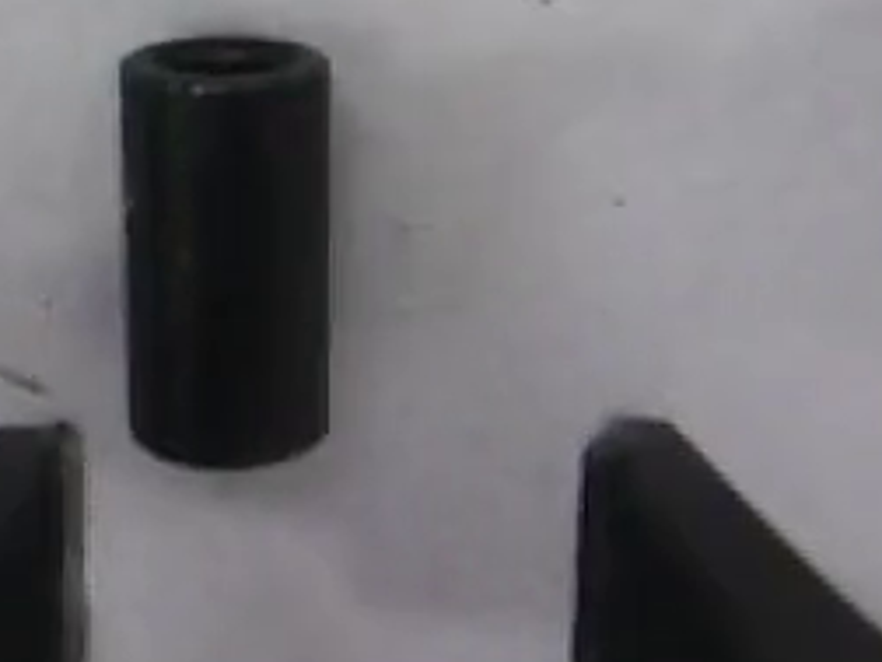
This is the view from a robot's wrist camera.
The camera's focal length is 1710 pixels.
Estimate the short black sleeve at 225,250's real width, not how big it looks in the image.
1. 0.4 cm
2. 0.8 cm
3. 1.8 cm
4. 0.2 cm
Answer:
3
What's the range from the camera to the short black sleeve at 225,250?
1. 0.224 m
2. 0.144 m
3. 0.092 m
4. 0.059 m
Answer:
2
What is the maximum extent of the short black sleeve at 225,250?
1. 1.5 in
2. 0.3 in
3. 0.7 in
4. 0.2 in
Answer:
1
